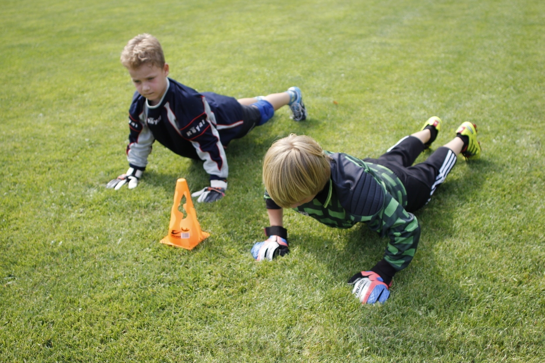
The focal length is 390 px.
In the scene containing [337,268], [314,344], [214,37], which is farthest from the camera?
[214,37]

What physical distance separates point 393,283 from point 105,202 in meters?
2.95

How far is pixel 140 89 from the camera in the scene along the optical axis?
3938mm

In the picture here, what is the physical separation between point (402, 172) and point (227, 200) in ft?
5.82

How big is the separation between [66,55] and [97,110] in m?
4.69

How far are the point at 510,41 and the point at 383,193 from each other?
27.6 ft

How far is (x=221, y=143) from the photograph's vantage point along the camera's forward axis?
454 centimetres

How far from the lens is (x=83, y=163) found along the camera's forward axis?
16.0ft

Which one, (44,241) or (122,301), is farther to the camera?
(44,241)

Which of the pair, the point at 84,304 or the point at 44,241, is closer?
the point at 84,304

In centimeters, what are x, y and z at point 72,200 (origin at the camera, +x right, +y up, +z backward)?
(-213, -20, -411)

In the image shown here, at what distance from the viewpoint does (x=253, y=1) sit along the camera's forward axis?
53.6 ft

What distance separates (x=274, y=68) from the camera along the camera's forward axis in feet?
26.7

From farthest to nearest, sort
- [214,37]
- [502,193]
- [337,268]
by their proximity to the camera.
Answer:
[214,37], [502,193], [337,268]

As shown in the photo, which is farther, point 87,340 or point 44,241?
point 44,241

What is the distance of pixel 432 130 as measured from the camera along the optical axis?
4461 millimetres

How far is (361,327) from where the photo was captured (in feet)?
8.59

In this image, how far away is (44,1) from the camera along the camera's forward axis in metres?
18.6

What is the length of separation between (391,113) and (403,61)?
9.26 feet

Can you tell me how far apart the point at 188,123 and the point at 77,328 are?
2.22m

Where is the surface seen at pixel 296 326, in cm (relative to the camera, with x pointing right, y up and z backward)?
(16, -100, -266)

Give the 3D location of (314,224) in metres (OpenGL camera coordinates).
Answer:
(0.39, -0.40, -3.64)

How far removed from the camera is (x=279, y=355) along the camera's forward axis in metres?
2.49
